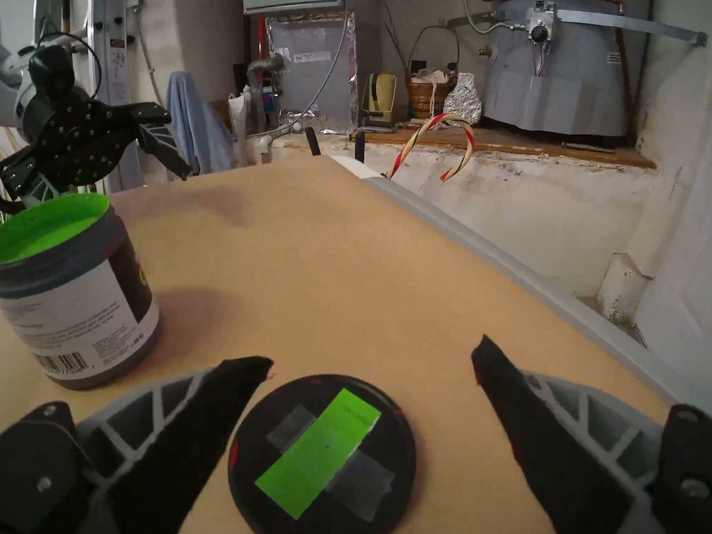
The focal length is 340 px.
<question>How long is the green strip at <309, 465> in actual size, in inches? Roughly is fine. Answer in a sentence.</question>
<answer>The overall length of the green strip at <309, 465> works out to 2 inches.</answer>
